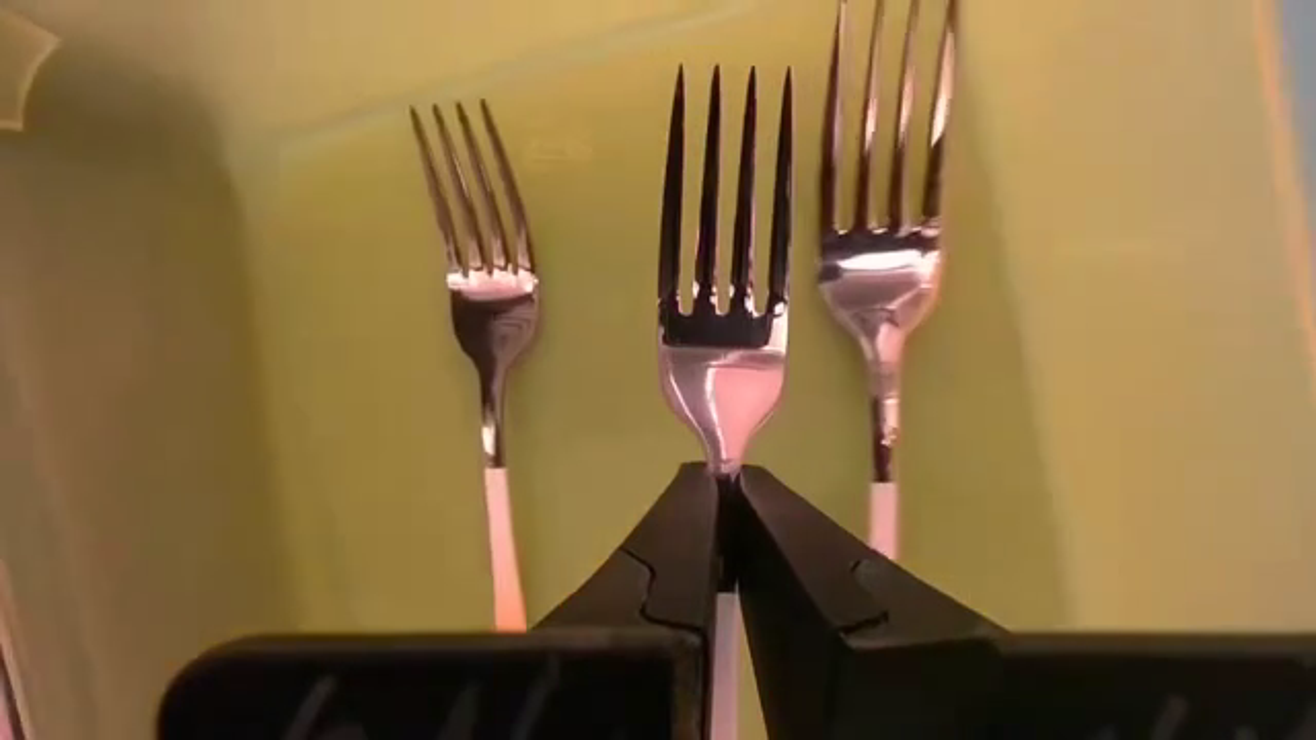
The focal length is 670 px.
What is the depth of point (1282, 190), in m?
0.13
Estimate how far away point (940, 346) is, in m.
0.14
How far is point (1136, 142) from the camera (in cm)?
13.2
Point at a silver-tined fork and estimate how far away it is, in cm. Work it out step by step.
Pixel: (879, 266)
Edge pixels: (819, 273), (938, 280)
Size in pixels = sqrt((938 - 819)**2 + (280 - 273)**2) = 119 px
True size ~ 2.4 cm
Depth = focal length * true size / size in pixels = 670 * 2.4 / 119 = 13.5 cm
